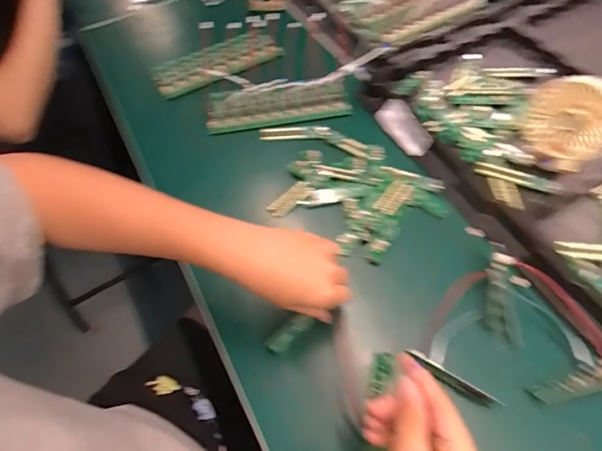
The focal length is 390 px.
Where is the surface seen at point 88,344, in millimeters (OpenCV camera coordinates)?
(-586, 326, 1090)

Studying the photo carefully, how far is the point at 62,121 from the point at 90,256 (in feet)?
1.13

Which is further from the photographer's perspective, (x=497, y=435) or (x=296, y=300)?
(x=497, y=435)

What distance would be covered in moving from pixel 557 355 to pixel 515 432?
78 millimetres

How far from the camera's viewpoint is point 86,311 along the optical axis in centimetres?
106.4

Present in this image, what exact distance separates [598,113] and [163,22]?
2.360 ft

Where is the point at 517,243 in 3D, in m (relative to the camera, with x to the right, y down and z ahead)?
(0.232, 0.018, 0.428)

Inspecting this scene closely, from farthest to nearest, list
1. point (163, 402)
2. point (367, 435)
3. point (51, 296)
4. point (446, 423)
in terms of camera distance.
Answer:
point (51, 296) > point (163, 402) > point (367, 435) > point (446, 423)

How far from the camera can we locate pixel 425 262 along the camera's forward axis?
43.2 centimetres

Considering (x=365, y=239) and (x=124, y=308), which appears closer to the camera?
(x=365, y=239)

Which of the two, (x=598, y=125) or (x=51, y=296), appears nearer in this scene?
(x=598, y=125)

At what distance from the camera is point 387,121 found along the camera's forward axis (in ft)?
1.72

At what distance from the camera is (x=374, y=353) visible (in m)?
0.40

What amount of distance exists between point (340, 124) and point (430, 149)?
0.425 ft

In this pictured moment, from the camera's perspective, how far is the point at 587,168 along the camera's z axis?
472mm

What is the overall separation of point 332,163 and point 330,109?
95 mm

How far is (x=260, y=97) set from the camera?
53.8cm

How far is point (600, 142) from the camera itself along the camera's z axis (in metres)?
0.43

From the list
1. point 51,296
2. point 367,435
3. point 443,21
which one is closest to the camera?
point 367,435

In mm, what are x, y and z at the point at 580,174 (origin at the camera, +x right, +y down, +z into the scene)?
(331, -61, 469)

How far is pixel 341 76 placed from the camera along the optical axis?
0.52 m

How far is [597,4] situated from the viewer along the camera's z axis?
636mm

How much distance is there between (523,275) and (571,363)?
93 mm
